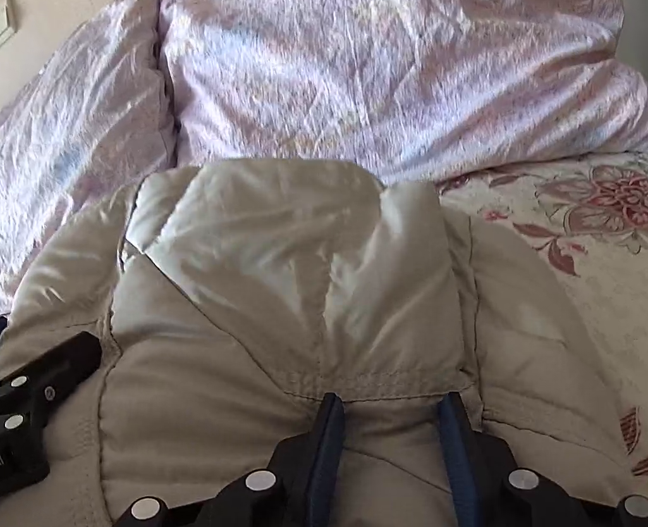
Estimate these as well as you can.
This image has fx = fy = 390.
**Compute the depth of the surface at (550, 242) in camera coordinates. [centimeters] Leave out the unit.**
24.0

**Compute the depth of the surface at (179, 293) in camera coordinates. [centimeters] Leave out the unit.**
14.1

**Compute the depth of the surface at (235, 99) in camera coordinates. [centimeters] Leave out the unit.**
37.0

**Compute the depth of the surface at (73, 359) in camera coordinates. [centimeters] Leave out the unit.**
12.9

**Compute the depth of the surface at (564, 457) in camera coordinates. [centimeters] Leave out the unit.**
8.2

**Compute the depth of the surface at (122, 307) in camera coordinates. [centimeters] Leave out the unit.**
14.5

